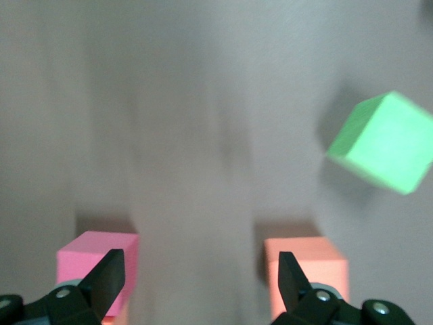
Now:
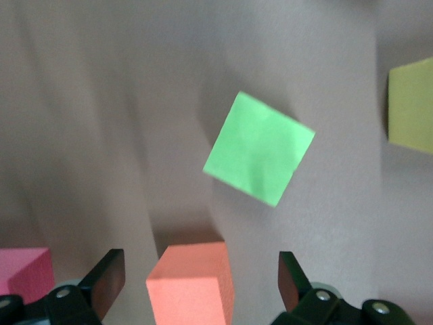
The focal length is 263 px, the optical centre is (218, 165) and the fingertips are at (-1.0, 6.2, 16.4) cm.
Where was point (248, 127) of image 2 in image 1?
[394, 122]
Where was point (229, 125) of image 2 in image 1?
[377, 119]
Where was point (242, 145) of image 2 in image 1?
[387, 137]
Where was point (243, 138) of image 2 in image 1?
[389, 131]
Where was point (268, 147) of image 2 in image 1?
[408, 141]
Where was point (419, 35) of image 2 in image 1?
out of view
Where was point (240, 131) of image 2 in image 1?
[387, 125]
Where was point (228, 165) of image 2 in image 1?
[373, 154]
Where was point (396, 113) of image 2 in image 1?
out of view
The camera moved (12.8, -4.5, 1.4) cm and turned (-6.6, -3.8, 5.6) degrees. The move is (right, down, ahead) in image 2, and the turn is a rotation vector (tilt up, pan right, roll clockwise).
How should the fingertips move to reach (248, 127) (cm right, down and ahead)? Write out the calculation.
Match in image 1: (394, 122)
Lens distortion: small
With the camera's turn undone = (394, 122) rotated by (6.6, 3.8, -5.6) degrees = (419, 68)
Shift in x = 419 - 248 = 171 px
Pixels from centre = 419 - 218 = 201 px
Depth = (focal length · move right - pixels from centre · move ahead) / shift = (263 · 12.8 - 201 · 1.4) / 171 = (3366.4 - 281.4) / 171 = 3085 / 171 = 18.0 cm
Right of the camera = (x - centre x) · depth / focal length = (248 - 218) · 18.0 / 263 = 2.1 cm
Down from the camera = (y - centre y) · depth / focal length = (127 - 165) · 18.0 / 263 = -2.6 cm
Offset = (right, down, depth) - fingertips = (2.1, -2.6, 18.0) - (-1.0, 6.2, 16.4) = (3.1, -8.8, 1.6) cm
Between the fingers? no
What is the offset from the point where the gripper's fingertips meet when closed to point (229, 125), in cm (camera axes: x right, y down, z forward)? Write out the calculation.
Match in image 1: (377, 119)
Lens distortion: small
With the camera's turn undone = (377, 119) rotated by (6.6, 3.8, -5.6) degrees = (400, 67)
Shift in x = 400 - 229 = 171 px
Pixels from centre = 400 - 218 = 182 px
Depth = (focal length · move right - pixels from centre · move ahead) / shift = (263 · 12.8 - 182 · 1.4) / 171 = (3366.4 - 254.8) / 171 = 3111.6 / 171 = 18.2 cm
Right of the camera = (x - centre x) · depth / focal length = (229 - 218) · 18.2 / 263 = 0.8 cm
Down from the camera = (y - centre y) · depth / focal length = (125 - 165) · 18.2 / 263 = -2.8 cm
Offset = (right, down, depth) - fingertips = (0.8, -2.8, 18.2) - (-1.0, 6.2, 16.4) = (1.8, -9.0, 1.8) cm
Between the fingers? no
